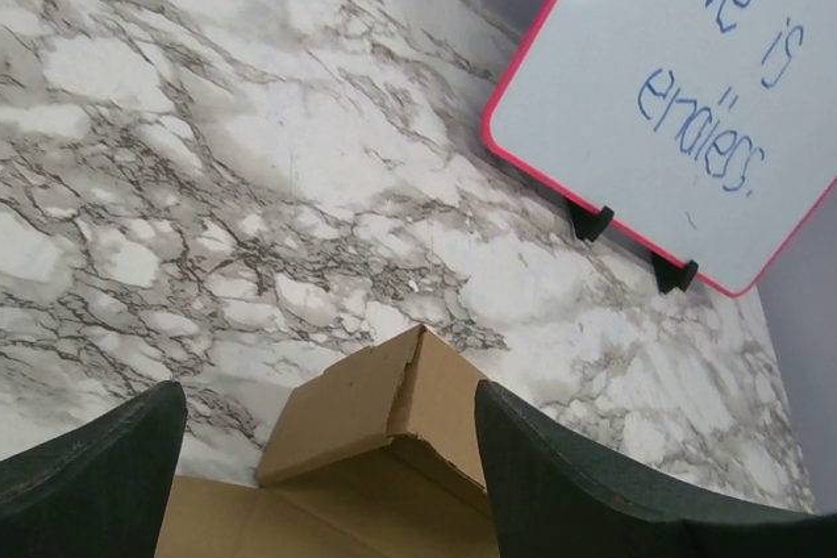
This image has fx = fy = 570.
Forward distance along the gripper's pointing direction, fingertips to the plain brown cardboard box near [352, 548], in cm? It's 1.1 cm.
